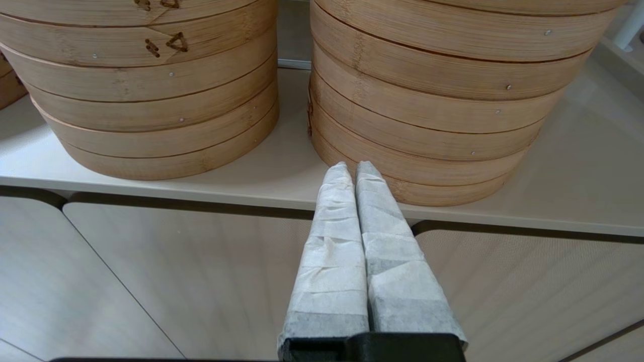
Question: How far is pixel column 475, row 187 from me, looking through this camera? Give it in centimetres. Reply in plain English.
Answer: Its depth is about 30.3 cm.

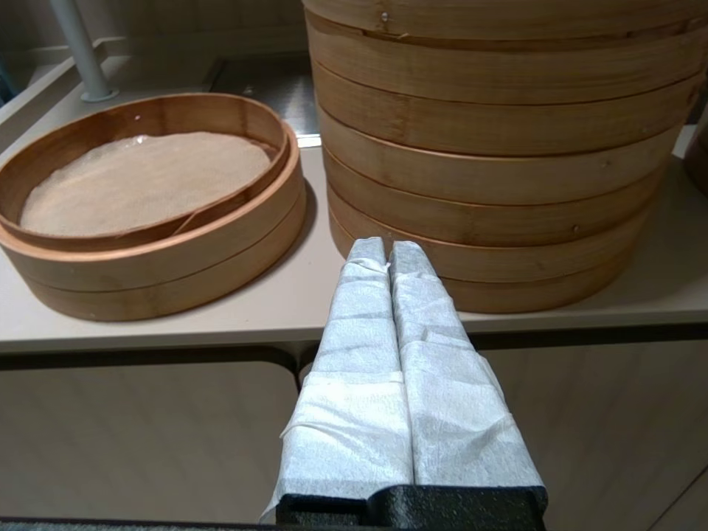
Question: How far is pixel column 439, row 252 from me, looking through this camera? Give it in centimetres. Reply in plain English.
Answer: Its depth is about 34.0 cm.

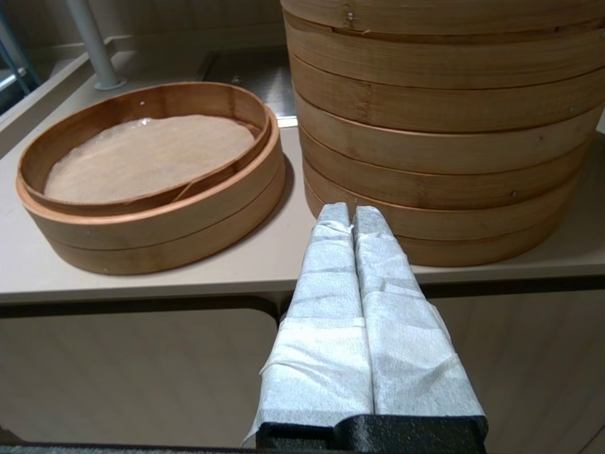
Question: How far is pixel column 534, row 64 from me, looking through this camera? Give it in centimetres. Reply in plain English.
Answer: Its depth is about 24.6 cm.

